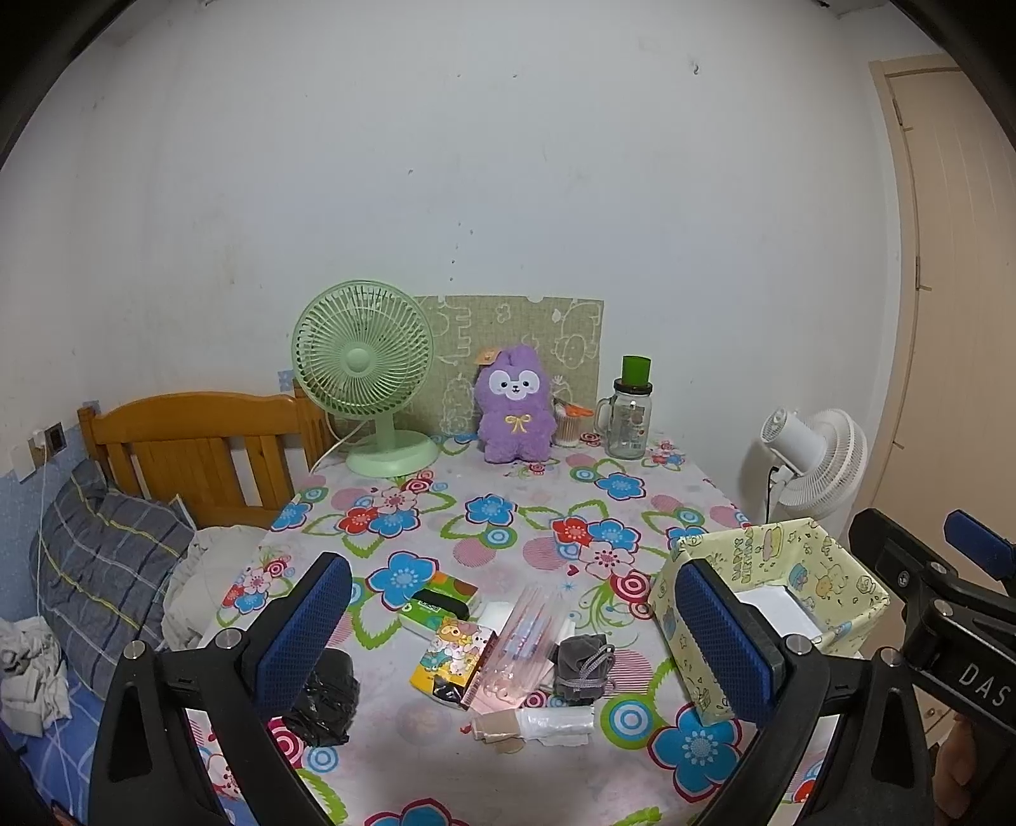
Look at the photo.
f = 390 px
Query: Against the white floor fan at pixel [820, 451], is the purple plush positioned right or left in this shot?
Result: left
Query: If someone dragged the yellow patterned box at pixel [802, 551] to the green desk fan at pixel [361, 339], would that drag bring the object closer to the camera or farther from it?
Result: farther
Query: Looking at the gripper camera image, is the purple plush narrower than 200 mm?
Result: yes
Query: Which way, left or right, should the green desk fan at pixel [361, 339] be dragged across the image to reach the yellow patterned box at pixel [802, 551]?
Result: right
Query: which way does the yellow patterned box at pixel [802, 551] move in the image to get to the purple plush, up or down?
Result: up
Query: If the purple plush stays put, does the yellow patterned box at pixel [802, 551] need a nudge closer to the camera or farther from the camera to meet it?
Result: farther
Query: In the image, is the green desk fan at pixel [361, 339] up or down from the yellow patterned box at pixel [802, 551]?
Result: up
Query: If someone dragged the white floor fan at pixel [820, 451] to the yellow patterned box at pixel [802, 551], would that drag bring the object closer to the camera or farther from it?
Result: closer
